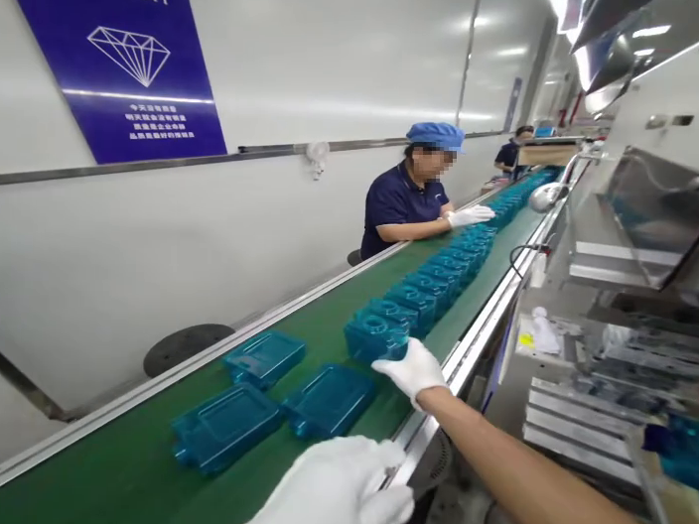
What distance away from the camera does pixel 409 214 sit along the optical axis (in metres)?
1.243

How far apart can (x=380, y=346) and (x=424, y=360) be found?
0.071 metres

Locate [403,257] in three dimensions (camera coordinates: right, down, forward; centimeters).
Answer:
(19.3, -2.3, 109.8)

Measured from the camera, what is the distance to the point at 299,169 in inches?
74.14

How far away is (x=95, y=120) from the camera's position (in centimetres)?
96.0

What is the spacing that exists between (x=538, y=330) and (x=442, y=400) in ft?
1.009

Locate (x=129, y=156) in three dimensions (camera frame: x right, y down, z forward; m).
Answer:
(-0.789, -0.505, 1.081)

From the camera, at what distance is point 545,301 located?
2.332 ft

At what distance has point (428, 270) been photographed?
73.7 cm

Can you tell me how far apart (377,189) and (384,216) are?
150 millimetres

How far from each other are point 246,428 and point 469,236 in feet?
2.800

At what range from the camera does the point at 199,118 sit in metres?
1.187

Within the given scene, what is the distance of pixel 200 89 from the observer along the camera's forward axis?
1138mm

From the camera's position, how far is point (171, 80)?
1057 mm

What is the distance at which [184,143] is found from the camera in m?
1.188

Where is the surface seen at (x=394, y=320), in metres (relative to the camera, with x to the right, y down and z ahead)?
(0.080, 0.136, 0.550)

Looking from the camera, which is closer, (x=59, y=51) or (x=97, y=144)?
(x=59, y=51)

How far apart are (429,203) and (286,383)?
1157mm

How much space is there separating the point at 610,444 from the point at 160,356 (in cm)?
138.3
